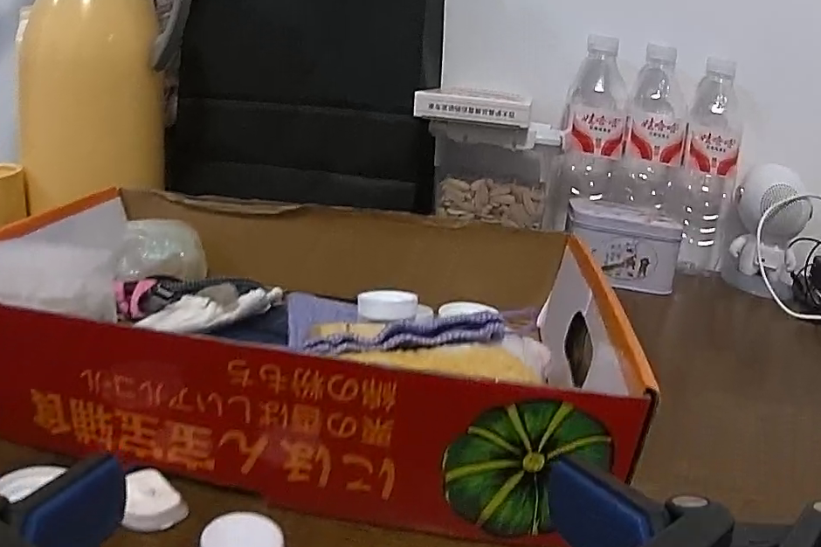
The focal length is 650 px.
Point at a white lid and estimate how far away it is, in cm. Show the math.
Location: (374, 304)
Endpoints: (357, 305), (418, 305)
Span in the image = 418 - 357 = 61 px
Physical span ~ 3.0 cm
Distance = focal length * physical span / span in the image = 650 * 3.0 / 61 = 32.0 cm
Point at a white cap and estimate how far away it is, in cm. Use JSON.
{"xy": [243, 545], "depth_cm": 20.8}
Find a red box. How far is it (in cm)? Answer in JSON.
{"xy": [447, 454], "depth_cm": 21.4}
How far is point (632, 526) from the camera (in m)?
0.095
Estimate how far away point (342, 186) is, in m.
0.598
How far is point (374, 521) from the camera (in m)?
0.232
